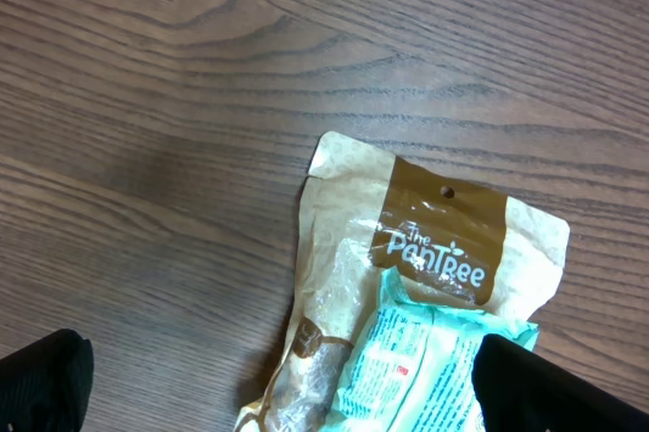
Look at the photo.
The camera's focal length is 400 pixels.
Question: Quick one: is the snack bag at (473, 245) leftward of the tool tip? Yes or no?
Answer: no

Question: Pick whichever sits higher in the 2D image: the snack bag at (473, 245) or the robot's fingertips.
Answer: the snack bag at (473, 245)

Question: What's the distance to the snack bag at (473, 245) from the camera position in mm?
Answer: 210 mm

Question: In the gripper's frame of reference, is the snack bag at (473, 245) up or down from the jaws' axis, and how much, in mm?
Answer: down 35 mm

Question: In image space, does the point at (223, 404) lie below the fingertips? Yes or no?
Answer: yes

